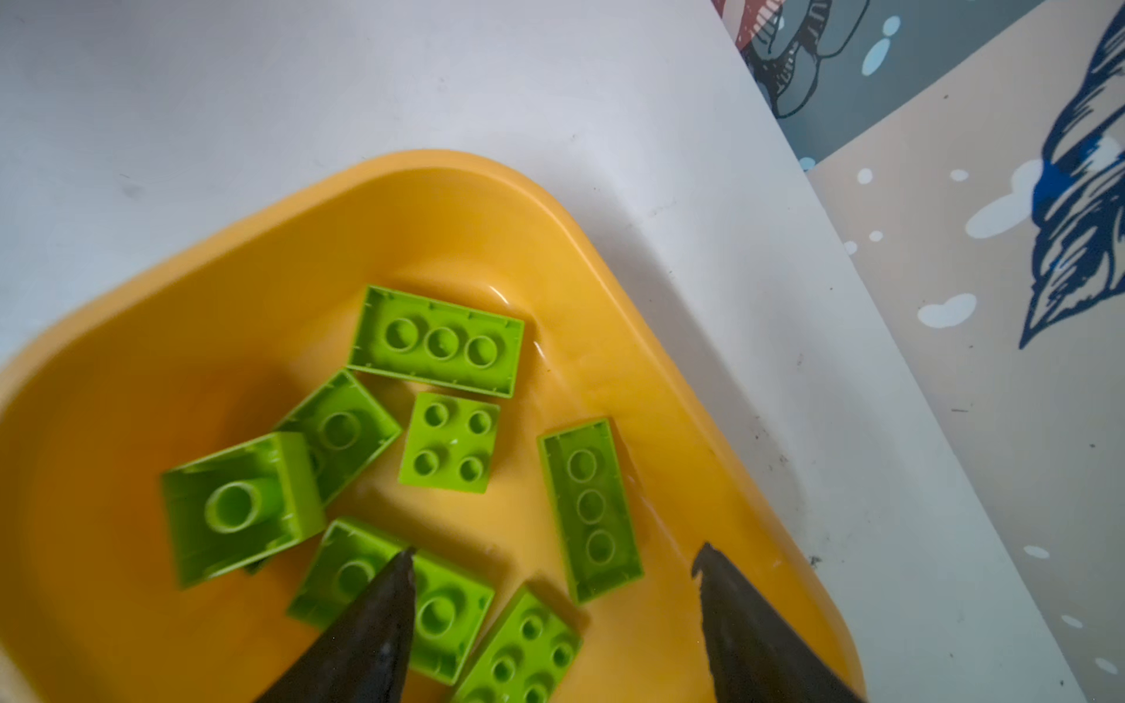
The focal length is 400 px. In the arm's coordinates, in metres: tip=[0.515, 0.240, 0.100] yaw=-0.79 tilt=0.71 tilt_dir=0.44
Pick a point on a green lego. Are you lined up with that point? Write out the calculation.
Green lego: pixel (428, 340)
Going straight down, the gripper lands at: (505, 508)
Error right in the picture ≈ -0.034 m
Error up in the picture ≈ 0.063 m
Picture right, in the arm's axes = (cos(yaw), sin(yaw)) = (cos(-0.79), sin(-0.79)) = (0.704, -0.710)
Picture up, in the arm's axes = (-sin(yaw), cos(yaw)) = (0.710, 0.704)
Move = error right * picture right + error up * picture up = -0.034 * (0.704, -0.710) + 0.063 * (0.710, 0.704) = (0.021, 0.068) m
Target = tip + move = (0.515, 0.240) + (0.021, 0.068) = (0.536, 0.308) m
Distance to move = sqrt(0.021^2 + 0.068^2) = 0.071 m
Lined up (within 0.02 m)? 0.071 >= 0.02, so no
